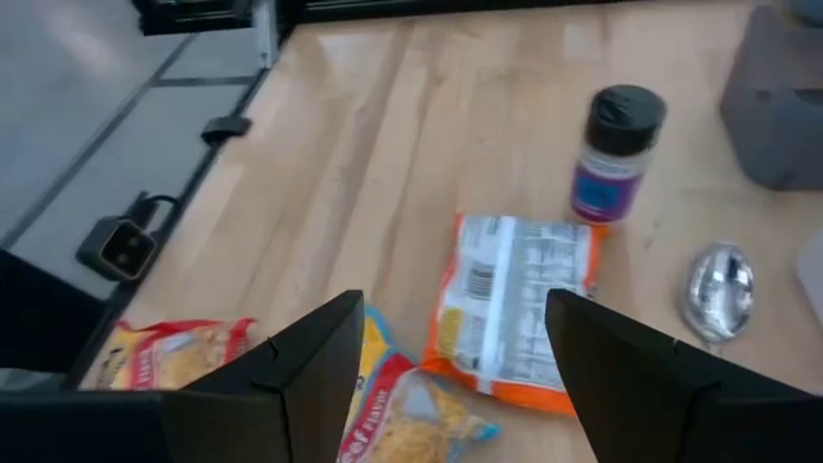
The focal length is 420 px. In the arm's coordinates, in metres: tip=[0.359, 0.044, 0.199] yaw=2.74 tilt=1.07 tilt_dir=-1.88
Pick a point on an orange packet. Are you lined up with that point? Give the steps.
Orange packet: at (516, 315)
Where the gripper would land if it went straight down: (484, 462)
Gap right in the picture ≈ 0.030 m
Gap up in the picture ≈ 0.075 m
Picture right, in the arm's axes = (cos(yaw), sin(yaw)) = (cos(2.74), sin(2.74)) = (-0.920, 0.391)
Picture up, in the arm's axes = (-sin(yaw), cos(yaw)) = (-0.391, -0.920)
Move = gap right × picture right + gap up × picture up = 0.030 × (-0.920, 0.391) + 0.075 × (-0.391, -0.920) = (-0.057, -0.057) m
Target = tip + move = (0.359, 0.044) + (-0.057, -0.057) = (0.302, -0.013) m
Distance to move = √((-0.057)² + (-0.057)²) = 0.081 m
Lined up (within 0.02 m)? 0.081 ≥ 0.02, so no
